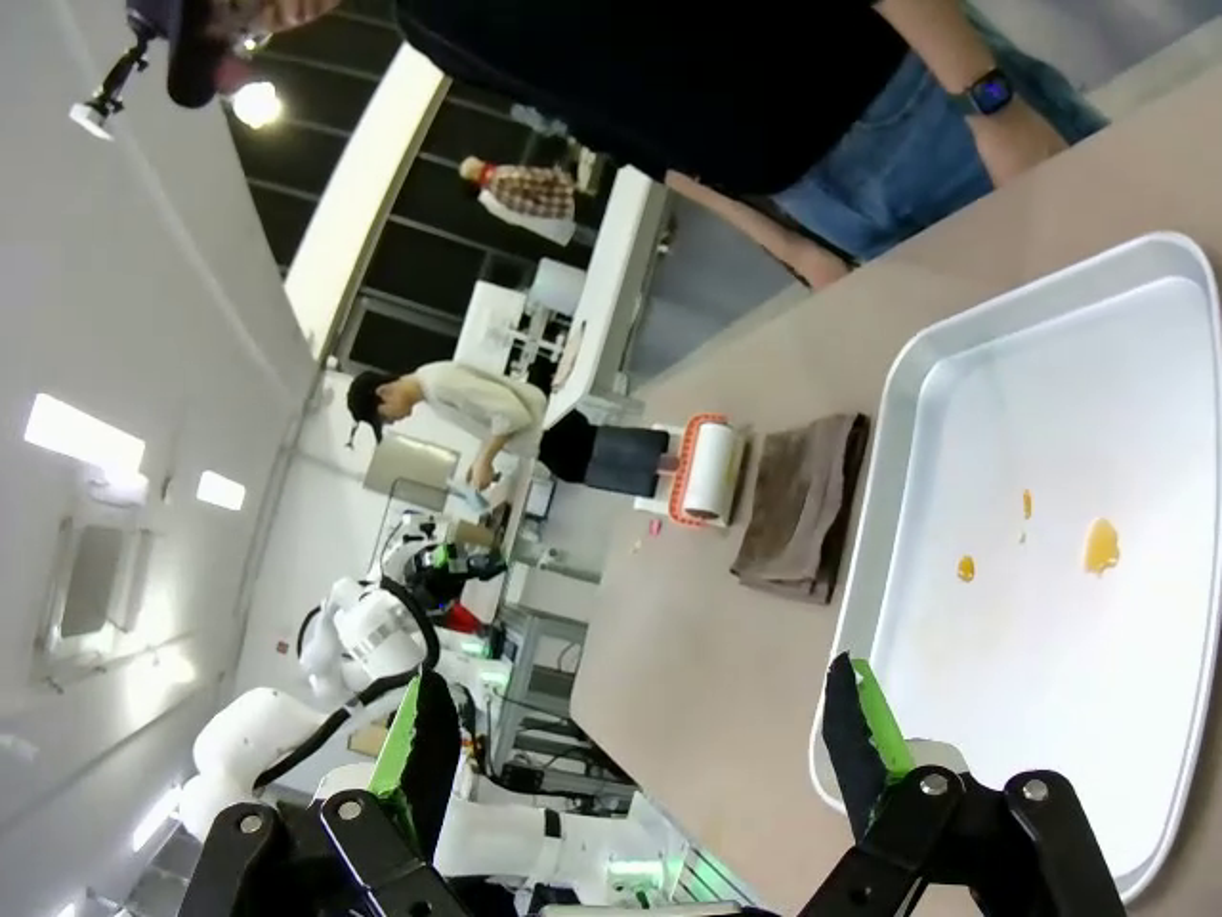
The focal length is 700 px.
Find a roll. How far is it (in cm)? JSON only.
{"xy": [711, 478], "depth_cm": 77.6}
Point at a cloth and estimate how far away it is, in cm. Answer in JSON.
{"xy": [795, 533], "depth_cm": 62.8}
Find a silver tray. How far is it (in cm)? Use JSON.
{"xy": [1066, 392], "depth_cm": 36.9}
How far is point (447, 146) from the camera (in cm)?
556.0
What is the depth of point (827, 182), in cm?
70.2
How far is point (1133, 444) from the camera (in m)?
0.31
